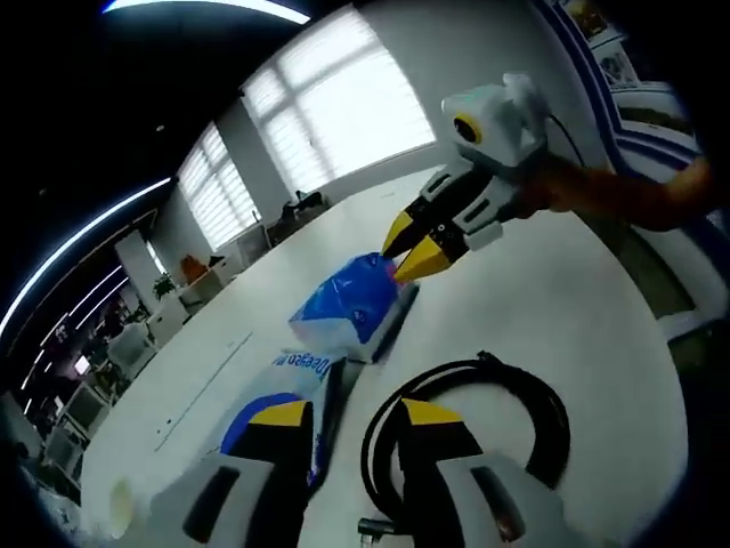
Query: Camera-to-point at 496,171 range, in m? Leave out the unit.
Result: 0.16
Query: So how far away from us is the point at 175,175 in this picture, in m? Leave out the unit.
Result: 3.37
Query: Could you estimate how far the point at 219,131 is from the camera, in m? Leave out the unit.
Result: 2.55
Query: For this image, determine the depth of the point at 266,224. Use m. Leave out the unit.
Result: 3.11
